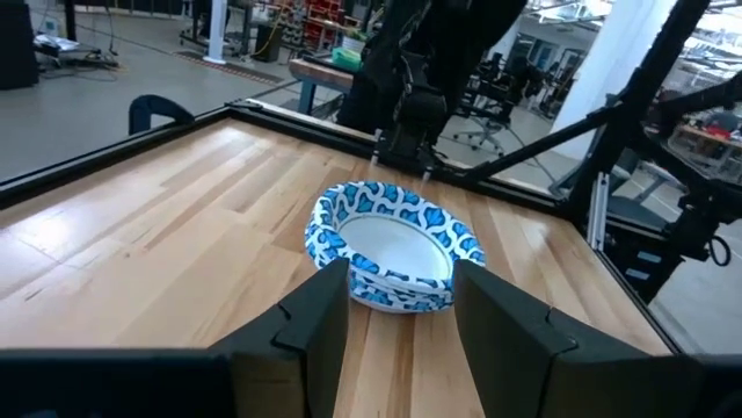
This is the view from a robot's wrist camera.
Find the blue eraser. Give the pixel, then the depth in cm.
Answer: The camera can't see the blue eraser from here.
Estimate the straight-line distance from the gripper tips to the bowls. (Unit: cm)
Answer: ~32.9 cm
